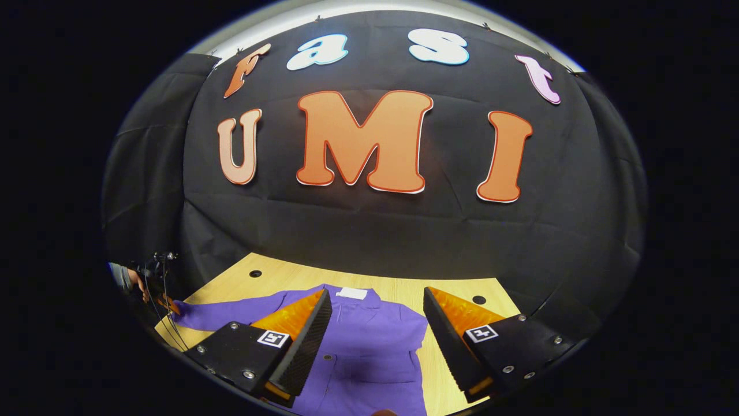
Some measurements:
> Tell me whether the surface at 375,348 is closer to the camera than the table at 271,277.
Yes
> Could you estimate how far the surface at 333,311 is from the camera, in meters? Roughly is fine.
0.45
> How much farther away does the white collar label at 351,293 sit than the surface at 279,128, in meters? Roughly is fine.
0.09
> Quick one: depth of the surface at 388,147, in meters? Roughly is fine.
0.43
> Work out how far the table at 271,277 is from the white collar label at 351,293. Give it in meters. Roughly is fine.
0.32
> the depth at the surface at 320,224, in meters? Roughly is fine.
0.59
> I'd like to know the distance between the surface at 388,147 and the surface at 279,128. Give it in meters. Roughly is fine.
0.33
